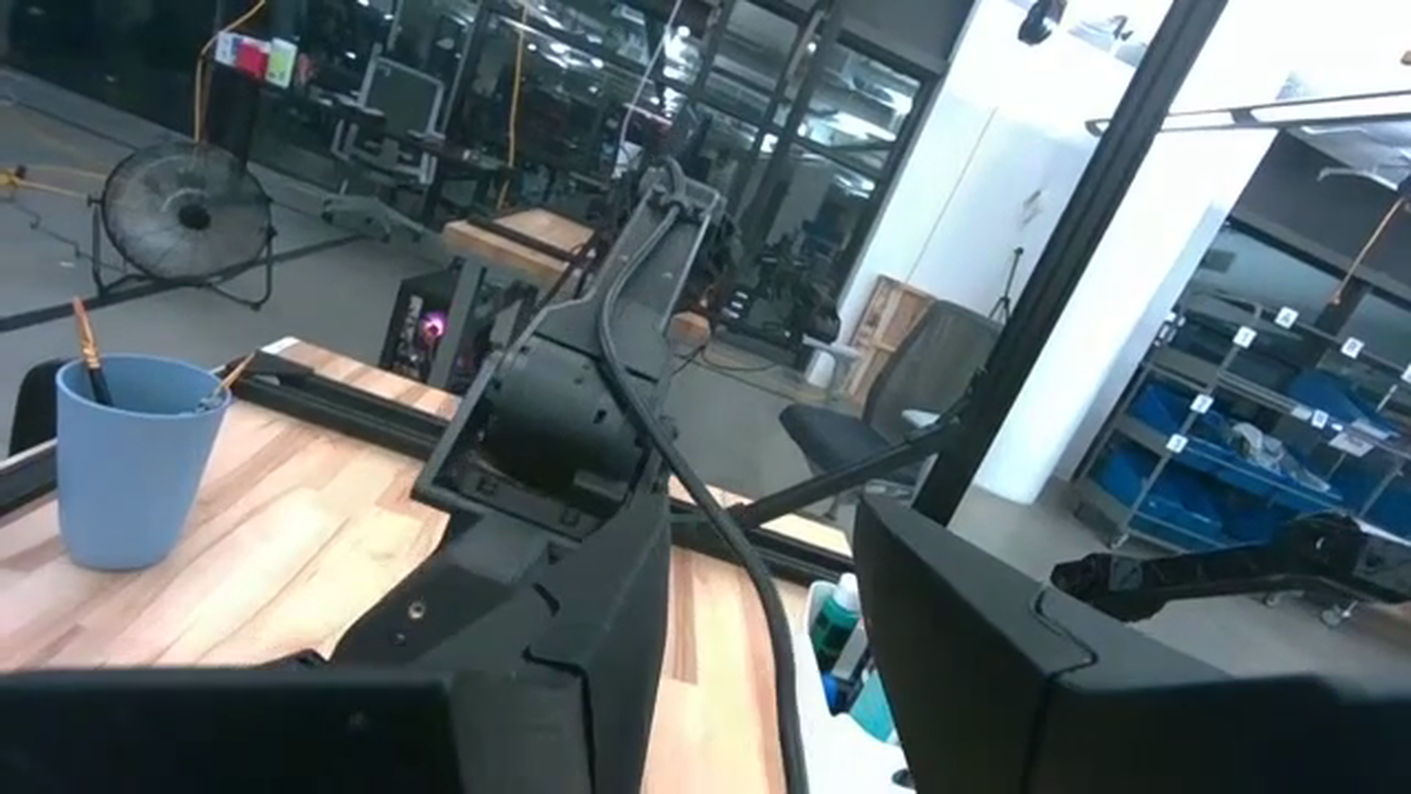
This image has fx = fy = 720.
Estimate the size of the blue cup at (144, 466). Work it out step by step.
Actual size ≈ 13.7 cm
Edges: (144, 356), (144, 565)
Apparent size = 565 - 356 = 209 px
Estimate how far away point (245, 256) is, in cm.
291.3
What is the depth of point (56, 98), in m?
4.04
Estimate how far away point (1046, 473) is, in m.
4.34
